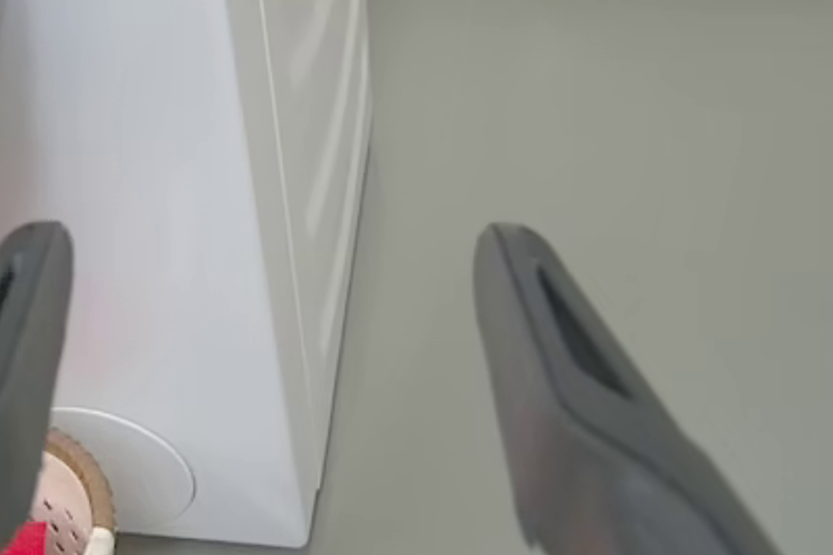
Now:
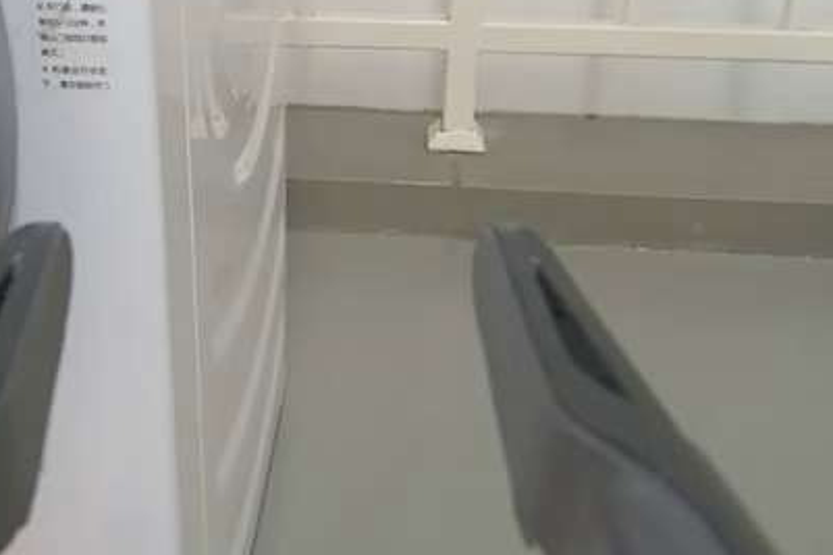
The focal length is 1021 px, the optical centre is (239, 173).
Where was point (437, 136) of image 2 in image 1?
out of view
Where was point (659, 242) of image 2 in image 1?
out of view
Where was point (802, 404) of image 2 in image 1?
out of view
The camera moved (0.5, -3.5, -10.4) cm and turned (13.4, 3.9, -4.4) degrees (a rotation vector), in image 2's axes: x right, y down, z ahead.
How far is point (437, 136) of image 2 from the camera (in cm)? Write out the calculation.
Match in image 1: out of view, so can't triangulate
Depth ≈ 141.3 cm
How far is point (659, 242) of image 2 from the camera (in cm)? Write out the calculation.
Match in image 1: out of view, so can't triangulate
Depth ≈ 129.6 cm
